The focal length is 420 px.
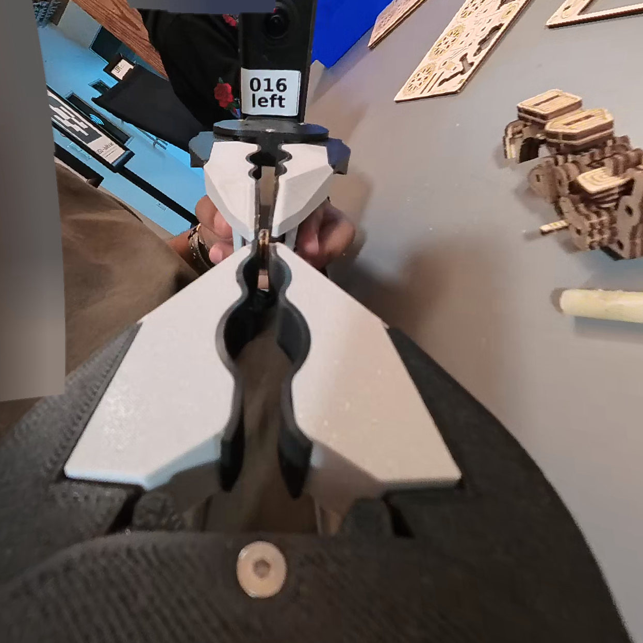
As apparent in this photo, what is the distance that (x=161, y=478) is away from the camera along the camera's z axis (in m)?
0.064

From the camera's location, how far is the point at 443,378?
3.43 inches

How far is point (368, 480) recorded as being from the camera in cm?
6.8

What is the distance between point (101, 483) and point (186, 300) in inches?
1.87

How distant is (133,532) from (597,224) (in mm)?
161

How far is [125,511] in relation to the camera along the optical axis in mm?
59

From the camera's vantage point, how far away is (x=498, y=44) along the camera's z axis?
29.5 centimetres

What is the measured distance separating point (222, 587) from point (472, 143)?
0.272 metres

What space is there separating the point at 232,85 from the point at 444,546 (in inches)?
54.82

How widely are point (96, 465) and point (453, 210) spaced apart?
225mm

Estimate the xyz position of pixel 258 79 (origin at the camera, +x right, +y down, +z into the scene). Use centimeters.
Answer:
(-4.1, -15.5, 24.6)

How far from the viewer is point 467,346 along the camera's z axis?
18.9 cm

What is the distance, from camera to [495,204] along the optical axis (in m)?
0.220

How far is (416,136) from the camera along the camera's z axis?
1.037ft

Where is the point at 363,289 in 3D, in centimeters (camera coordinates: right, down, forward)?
(2.4, -2.2, 26.7)

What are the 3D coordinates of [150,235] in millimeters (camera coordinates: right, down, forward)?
(-128, -65, 287)

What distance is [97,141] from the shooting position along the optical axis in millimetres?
950
